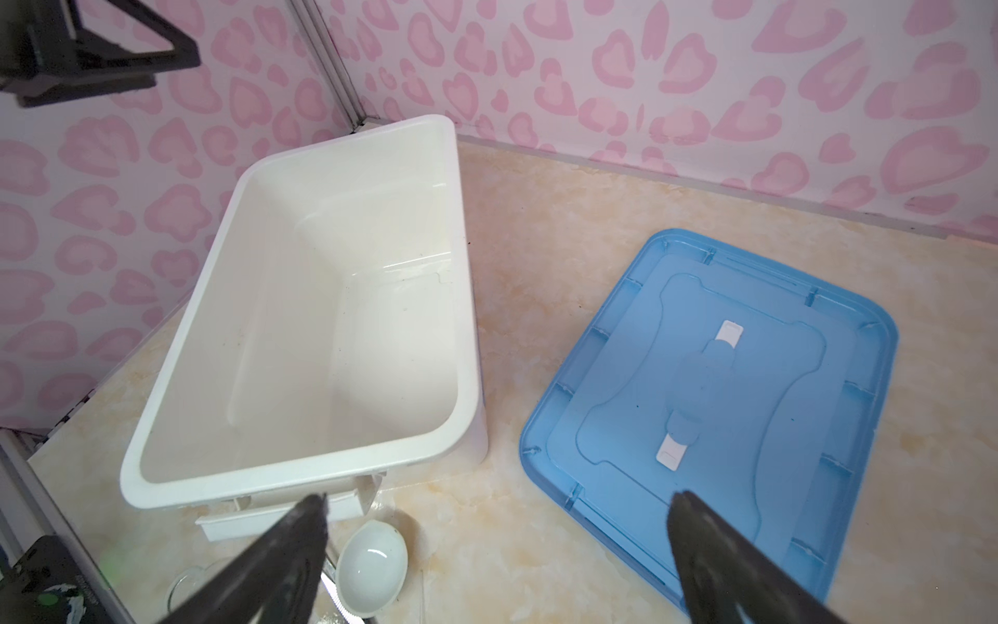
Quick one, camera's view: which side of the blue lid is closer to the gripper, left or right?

left

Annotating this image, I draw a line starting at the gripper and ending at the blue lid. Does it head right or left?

right

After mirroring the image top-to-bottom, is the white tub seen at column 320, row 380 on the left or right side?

left

